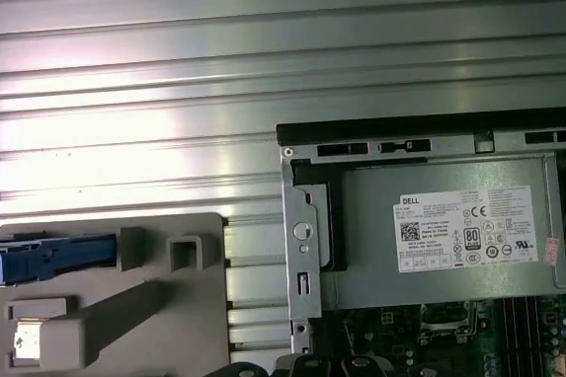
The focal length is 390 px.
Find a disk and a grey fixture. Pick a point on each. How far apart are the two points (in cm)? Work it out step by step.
Disk: at (60, 255), depth ≈ 25.9 cm
Grey fixture: at (134, 322), depth ≈ 31.4 cm
Offset in the image plane ≈ 6.9 cm
Depth offset = 31.4 - 25.9 = 5.5 cm
Distance = sqrt(offset in the image plane^2 + depth offset^2) = sqrt(6.9^2 + 5.5^2) = 8.8 cm
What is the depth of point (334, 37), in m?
0.38
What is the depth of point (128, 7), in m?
0.39
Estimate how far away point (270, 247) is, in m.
0.37
